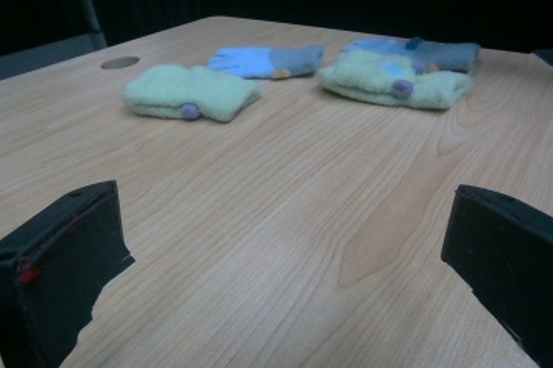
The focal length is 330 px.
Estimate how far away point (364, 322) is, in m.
0.132
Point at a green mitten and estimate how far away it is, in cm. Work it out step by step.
Pixel: (174, 92)
Edge pixels: (125, 88), (258, 97)
Apparent size = sqrt((258 - 125)^2 + (97 - 88)^2) = 133 px
Physical size ≈ 11.7 cm
Depth = focal length * physical size / apparent size = 330 * 11.7 / 133 = 29.0 cm
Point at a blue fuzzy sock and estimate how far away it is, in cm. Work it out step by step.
Pixel: (251, 62)
Edge pixels: (208, 64), (321, 61)
Apparent size = sqrt((321 - 208)^2 + (64 - 61)^2) = 113 px
Physical size ≈ 12.7 cm
Depth = focal length * physical size / apparent size = 330 * 12.7 / 113 = 37.1 cm
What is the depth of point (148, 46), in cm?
48.1
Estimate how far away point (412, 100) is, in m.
0.269
